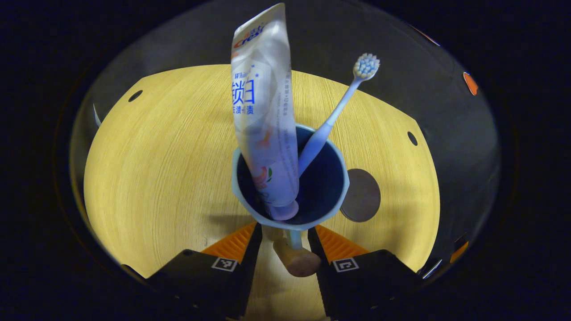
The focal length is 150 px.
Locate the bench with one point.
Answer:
[169, 156]

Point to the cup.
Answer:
(321, 189)

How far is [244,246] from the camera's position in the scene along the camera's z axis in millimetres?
86

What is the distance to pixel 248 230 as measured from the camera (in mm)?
116

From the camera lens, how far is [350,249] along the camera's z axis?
7.6cm

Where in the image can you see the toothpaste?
(263, 111)

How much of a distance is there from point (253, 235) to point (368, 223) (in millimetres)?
196

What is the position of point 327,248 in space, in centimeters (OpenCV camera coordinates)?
(3.1, 7.1, 8.5)

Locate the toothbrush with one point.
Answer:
(339, 107)

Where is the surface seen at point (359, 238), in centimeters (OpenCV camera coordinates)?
(12.2, 13.9, 18.0)

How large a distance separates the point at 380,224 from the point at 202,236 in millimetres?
285

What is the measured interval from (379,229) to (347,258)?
0.19 metres

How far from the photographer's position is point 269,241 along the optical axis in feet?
0.49

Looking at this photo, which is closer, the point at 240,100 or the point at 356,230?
the point at 240,100

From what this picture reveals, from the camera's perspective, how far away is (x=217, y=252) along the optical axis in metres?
0.07

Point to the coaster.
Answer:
(363, 196)

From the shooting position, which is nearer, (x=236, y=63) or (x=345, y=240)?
(x=236, y=63)

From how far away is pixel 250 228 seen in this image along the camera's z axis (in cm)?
12.2

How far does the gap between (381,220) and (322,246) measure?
19.0 centimetres

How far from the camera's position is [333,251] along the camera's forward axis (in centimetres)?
7.9

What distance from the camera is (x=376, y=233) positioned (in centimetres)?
18.5
